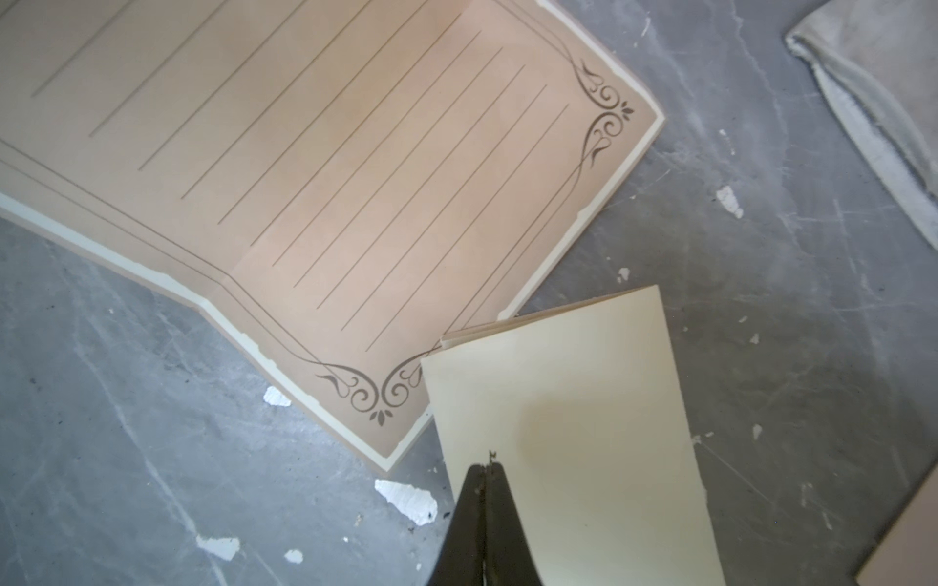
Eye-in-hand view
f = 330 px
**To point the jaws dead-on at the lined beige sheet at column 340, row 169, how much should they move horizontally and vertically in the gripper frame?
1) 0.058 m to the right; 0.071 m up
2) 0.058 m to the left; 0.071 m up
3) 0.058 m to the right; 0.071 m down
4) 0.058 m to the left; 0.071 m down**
2) 0.058 m to the left; 0.071 m up

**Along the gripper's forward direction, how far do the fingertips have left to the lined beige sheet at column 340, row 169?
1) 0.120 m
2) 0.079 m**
2) 0.079 m

